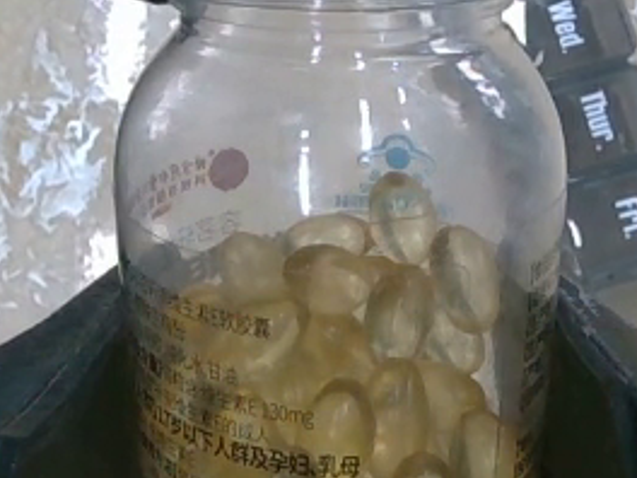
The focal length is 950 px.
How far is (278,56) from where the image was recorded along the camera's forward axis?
88 millimetres

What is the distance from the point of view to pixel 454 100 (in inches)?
3.57

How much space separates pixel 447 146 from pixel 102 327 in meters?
0.045

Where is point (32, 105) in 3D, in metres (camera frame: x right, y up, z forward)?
(-0.088, 0.041, 0.291)

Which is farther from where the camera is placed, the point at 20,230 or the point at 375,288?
the point at 20,230

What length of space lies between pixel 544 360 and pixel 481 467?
0.050 ft

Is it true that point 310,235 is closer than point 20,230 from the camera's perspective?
Yes

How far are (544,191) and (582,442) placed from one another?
0.027 meters

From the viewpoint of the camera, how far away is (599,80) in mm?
265

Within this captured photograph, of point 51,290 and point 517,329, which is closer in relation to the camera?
point 517,329

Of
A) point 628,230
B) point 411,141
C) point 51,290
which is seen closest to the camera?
point 411,141

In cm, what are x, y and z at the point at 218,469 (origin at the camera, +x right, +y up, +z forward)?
(-1.0, -2.3, 10.0)

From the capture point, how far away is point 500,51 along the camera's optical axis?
0.309ft

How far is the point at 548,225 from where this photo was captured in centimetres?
10.3

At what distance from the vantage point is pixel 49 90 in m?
0.292

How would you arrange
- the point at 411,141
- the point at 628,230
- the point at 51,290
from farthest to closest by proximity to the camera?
the point at 51,290 > the point at 628,230 > the point at 411,141

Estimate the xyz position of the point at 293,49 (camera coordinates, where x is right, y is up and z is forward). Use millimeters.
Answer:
(-2, 18, 88)

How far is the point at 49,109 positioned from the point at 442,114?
22.3cm

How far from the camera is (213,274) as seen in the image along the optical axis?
9.4cm

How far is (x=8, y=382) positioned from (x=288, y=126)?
3.7cm

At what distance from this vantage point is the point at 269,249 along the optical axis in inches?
3.61

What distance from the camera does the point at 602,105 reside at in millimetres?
265
